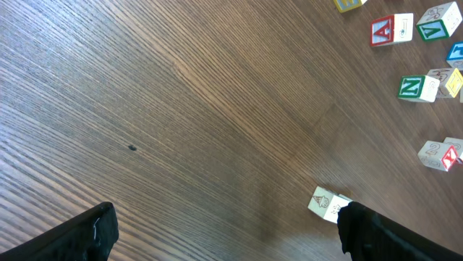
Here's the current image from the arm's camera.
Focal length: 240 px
A person faces the camera. To push the pale wooden cube near (327, 203) toward the plain-faced cube near (438, 154), which way should they slide it, their left or right?
(a) right
(b) left
b

Pushing the pale wooden cube near (327, 203) rightward: does that bring it nearer the image centre?
(a) no
(b) yes
a

When a scanner sweeps this picture from top to bottom, does it reach the pale wooden cube near (327, 203) later than the plain-faced cube near (438, 154)?
(a) no
(b) yes
b

